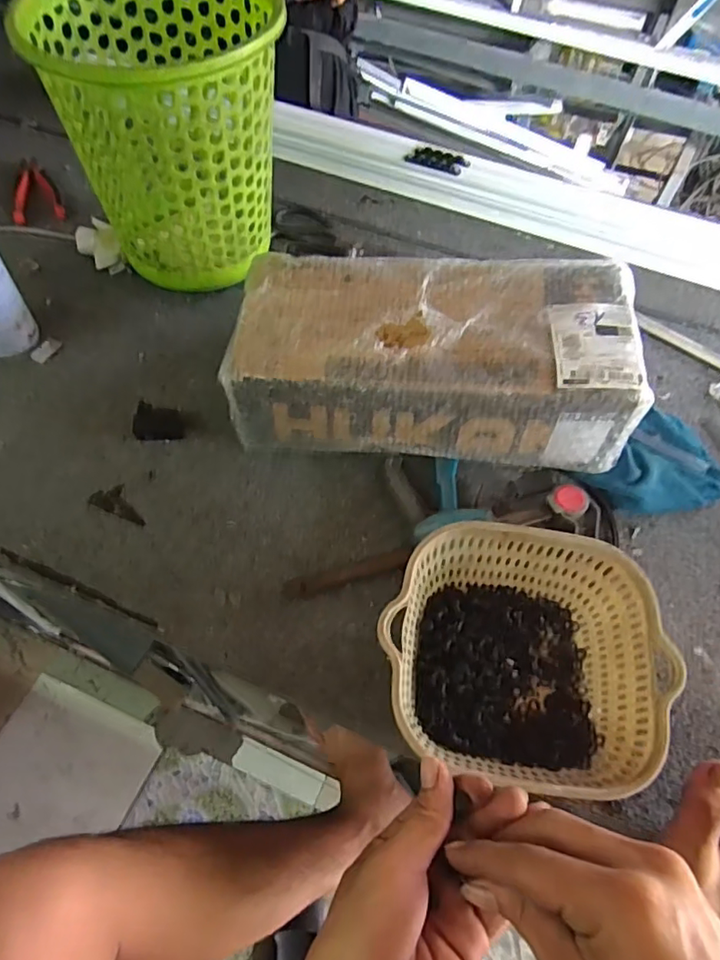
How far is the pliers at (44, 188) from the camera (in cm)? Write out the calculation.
Opposite edges: (27, 161), (27, 226)
Physical size across the view ≈ 9.1 cm
Apparent size = 226 - 161 = 65 px
Focal length ≈ 560 px
Depth = focal length * physical size / apparent size = 560 * 9.1 / 65 = 78.4 cm
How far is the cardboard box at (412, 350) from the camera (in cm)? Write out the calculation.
Opposite edges: (220, 367), (648, 375)
Physical size across the view ≈ 42.7 cm
Apparent size = sqrt((648 - 220)^2 + (375 - 367)^2) = 428 px
Depth = focal length * physical size / apparent size = 560 * 42.7 / 428 = 55.9 cm
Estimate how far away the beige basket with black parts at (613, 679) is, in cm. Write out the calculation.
Opposite edges: (388, 662), (684, 662)
Physical size across the view ≈ 23.9 cm
Apparent size = 684 - 388 = 296 px
Depth = focal length * physical size / apparent size = 560 * 23.9 / 296 = 45.2 cm
